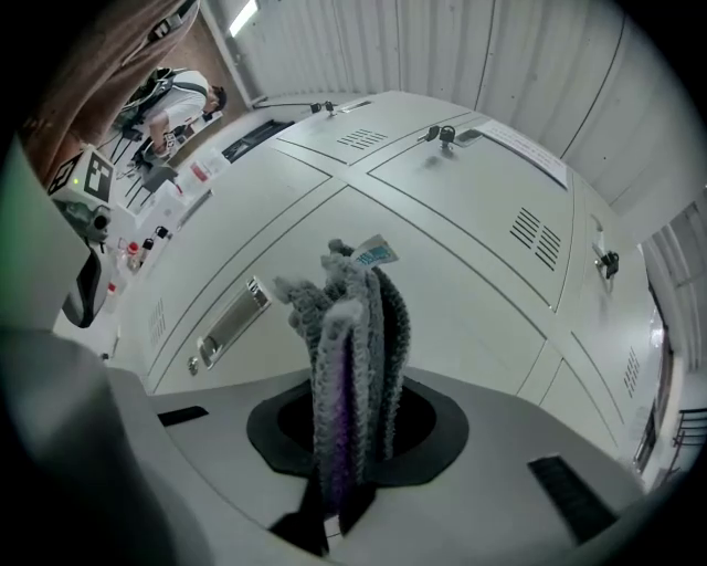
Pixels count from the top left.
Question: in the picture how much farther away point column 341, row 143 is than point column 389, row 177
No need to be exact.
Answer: About 47 mm.

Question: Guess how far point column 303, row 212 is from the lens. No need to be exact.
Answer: About 177 mm.

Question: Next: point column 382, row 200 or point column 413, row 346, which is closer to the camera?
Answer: Point column 413, row 346.

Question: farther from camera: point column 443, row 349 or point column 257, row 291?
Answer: Point column 257, row 291.

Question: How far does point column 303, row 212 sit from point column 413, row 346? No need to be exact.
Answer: About 175 mm.

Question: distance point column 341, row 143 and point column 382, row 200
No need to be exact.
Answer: About 164 mm.

